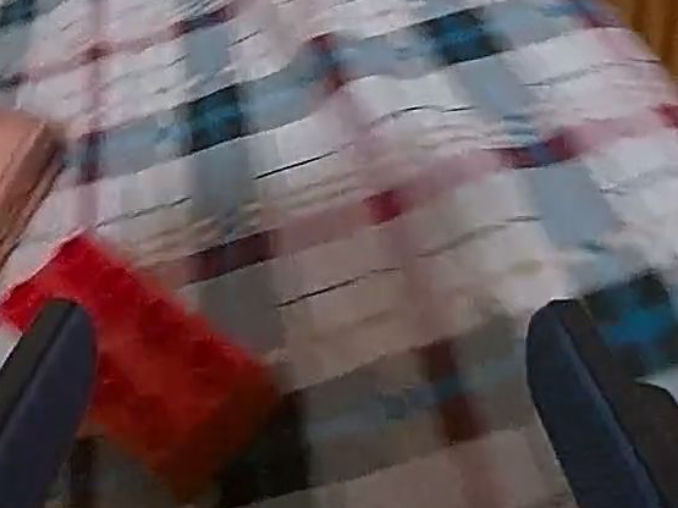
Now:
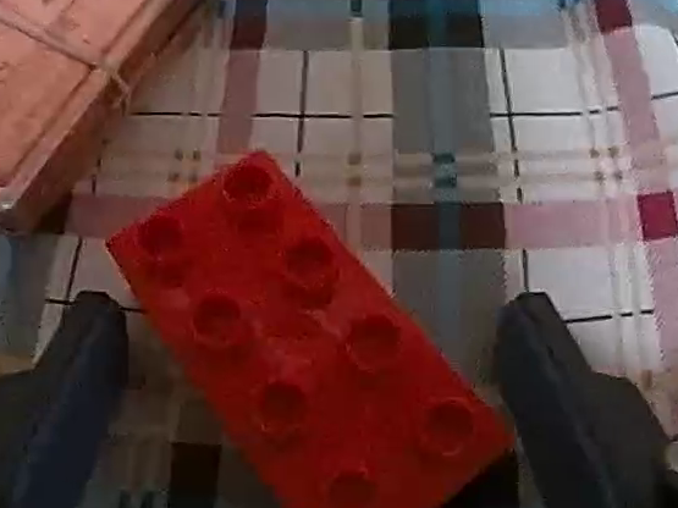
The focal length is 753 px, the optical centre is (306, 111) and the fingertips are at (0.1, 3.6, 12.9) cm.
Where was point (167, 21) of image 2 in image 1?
[28, 174]
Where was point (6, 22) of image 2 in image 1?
out of view
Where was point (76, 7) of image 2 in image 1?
out of view
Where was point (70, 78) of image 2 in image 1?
out of view
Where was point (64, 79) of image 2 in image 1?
out of view
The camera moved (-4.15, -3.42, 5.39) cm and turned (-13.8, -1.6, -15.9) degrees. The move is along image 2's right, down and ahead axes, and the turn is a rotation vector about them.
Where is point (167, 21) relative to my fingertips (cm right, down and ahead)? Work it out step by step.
Match in image 1: (28, 174)
Lens distortion: too large to triangulate
Estimated depth ≈ 15.1 cm
Right of the camera = (x − centre x) × depth ÷ focal length = (167 − 306) × 15.1 ÷ 753 = -2.8 cm
Down from the camera = (y − centre y) × depth ÷ focal length = (21 − 111) × 15.1 ÷ 753 = -1.8 cm
Offset = (right, down, depth) − fingertips = (-2.8, -1.8, 15.1) − (0.1, 3.6, 12.9) = (-2.9, -5.4, 2.2) cm
Would the fingertips close on that exact spot? no
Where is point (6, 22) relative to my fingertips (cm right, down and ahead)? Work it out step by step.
Match in image 1: out of view, so can't triangulate
Estimated depth ≈ 14.4 cm
Right of the camera ≈ -6.1 cm
Down from the camera ≈ -1.8 cm
Offset = (right, down, depth) − fingertips = (-6.1, -1.8, 14.4) − (0.1, 3.6, 12.9) = (-6.2, -5.4, 1.5) cm
Would the fingertips close on that exact spot? no
